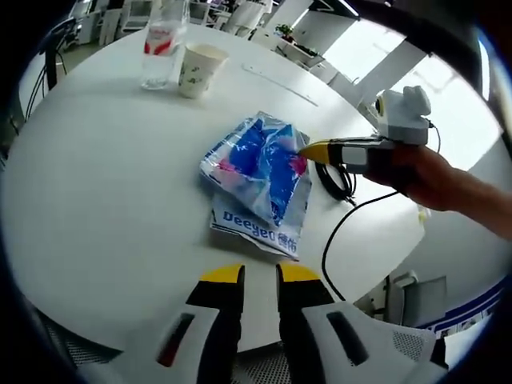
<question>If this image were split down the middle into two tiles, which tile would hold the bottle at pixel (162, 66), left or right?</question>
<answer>left</answer>
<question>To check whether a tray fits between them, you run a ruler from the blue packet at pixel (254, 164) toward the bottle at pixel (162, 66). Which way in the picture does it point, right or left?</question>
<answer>left</answer>
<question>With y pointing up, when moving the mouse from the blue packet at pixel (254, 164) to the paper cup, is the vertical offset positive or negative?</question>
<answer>positive</answer>
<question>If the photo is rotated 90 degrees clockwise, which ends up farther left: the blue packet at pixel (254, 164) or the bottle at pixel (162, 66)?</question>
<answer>the blue packet</answer>
